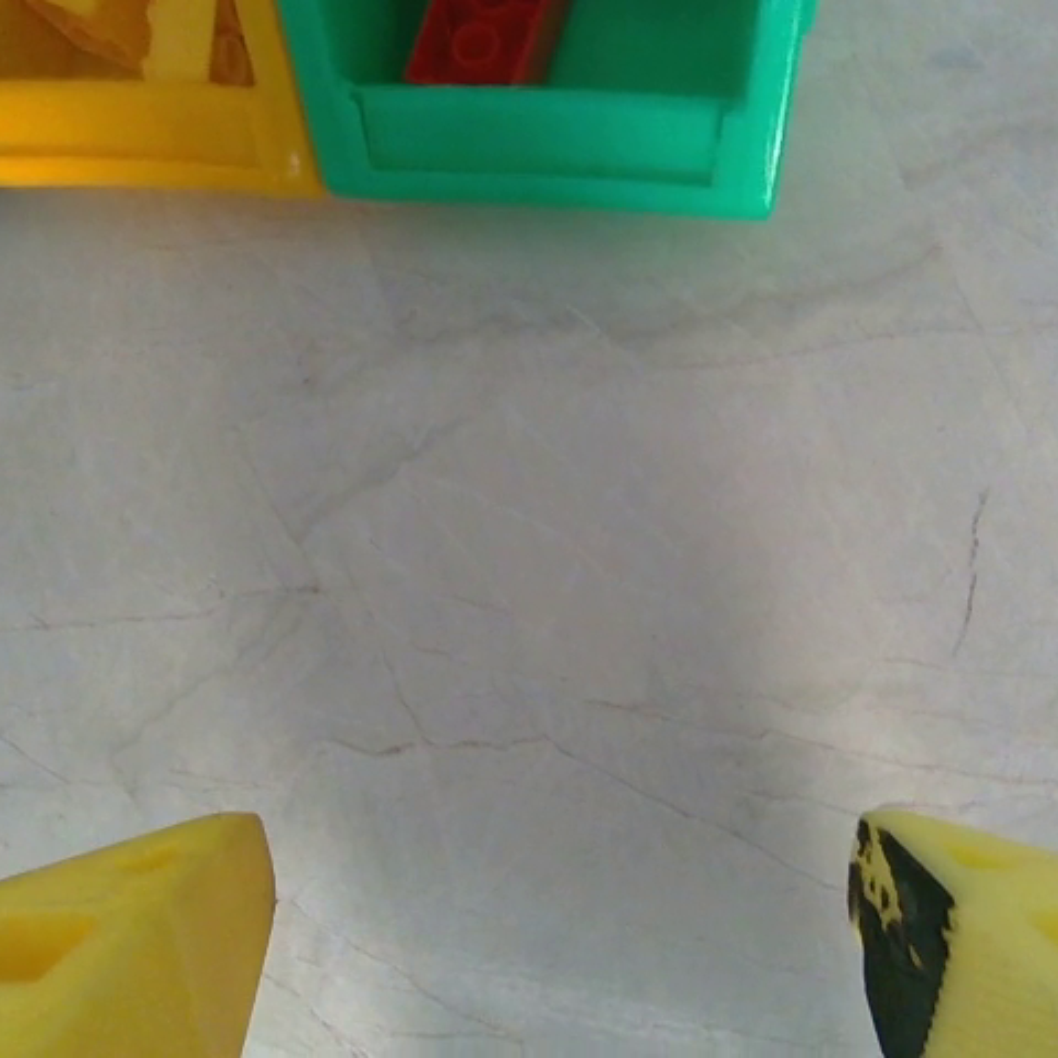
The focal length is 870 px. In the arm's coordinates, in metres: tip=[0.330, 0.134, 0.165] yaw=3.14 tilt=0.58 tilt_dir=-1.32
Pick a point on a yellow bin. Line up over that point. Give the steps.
Yellow bin: at (115, 122)
Going straight down, the gripper lands at: (647, 708)
Offset right in the image: about -0.140 m
Offset up in the image: about 0.164 m
Image right, in the arm's axes = (cos(yaw), sin(yaw)) = (cos(3.14), sin(3.14)) = (-1.000, 0.002)
Image up, in the arm's axes = (-sin(yaw), cos(yaw)) = (-0.002, -1.000)
Move = offset right * image right + offset up * image up = -0.140 * (-1.000, 0.002) + 0.164 * (-0.002, -1.000) = (0.140, -0.164) m
New position = tip + move = (0.330, 0.134) + (0.140, -0.164) = (0.470, -0.030) m
Length of the move = sqrt(0.140^2 + (-0.164)^2) = 0.216 m
Already lined up (within 0.02 m)? 0.216 >= 0.02, so no
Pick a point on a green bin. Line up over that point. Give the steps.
Green bin: at (556, 133)
Going straight down, the gripper lands at: (647, 708)
Offset right in the image: about -0.016 m
Offset up in the image: about 0.145 m
Image right, in the arm's axes = (cos(yaw), sin(yaw)) = (cos(3.14), sin(3.14)) = (-1.000, 0.002)
Image up, in the arm's axes = (-sin(yaw), cos(yaw)) = (-0.002, -1.000)
Move = offset right * image right + offset up * image up = -0.016 * (-1.000, 0.002) + 0.145 * (-0.002, -1.000) = (0.016, -0.145) m
New position = tip + move = (0.330, 0.134) + (0.016, -0.145) = (0.346, -0.011) m
Length of the move = sqrt(0.016^2 + (-0.145)^2) = 0.146 m
Already lined up (within 0.02 m)? 0.146 >= 0.02, so no
